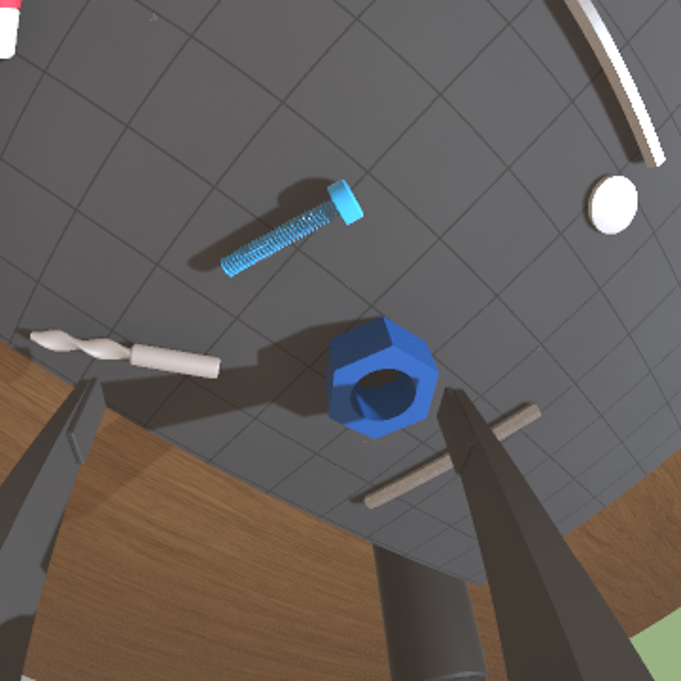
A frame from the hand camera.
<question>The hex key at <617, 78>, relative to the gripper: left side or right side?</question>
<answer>right</answer>
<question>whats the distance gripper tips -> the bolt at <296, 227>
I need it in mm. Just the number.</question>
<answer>48</answer>
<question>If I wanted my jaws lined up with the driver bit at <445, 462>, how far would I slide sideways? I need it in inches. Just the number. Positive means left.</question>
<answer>-2.7</answer>
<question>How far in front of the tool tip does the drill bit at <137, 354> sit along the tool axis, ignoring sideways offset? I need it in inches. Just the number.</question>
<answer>0.7</answer>
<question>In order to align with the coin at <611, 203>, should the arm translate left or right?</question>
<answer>right</answer>
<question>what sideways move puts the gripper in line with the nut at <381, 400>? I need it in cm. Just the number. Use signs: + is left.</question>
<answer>-3.6</answer>
